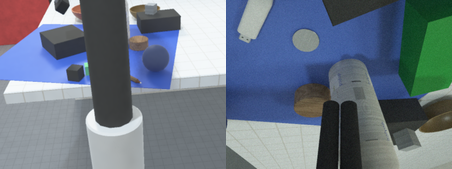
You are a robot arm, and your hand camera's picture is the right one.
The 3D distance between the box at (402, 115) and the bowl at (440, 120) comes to 140 millimetres.
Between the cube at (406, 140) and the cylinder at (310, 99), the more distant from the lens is the cube.
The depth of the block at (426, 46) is 110 millimetres.
